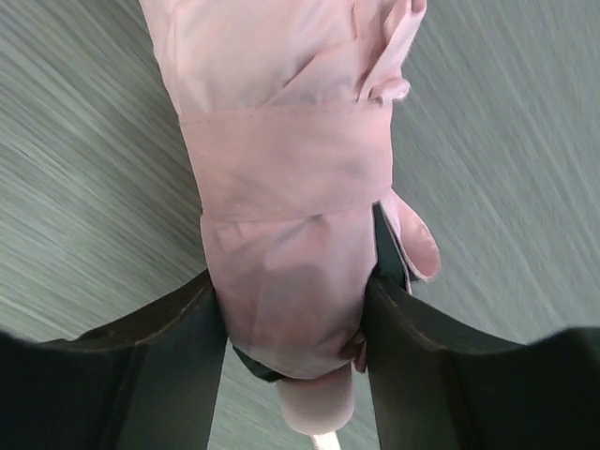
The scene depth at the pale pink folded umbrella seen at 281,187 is 10.3 centimeters.
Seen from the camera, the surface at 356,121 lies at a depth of 10.2 centimeters.
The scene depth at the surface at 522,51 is 16.9 centimeters.
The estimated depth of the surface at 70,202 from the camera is 12.6 centimeters.
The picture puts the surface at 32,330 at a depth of 13.4 centimeters.
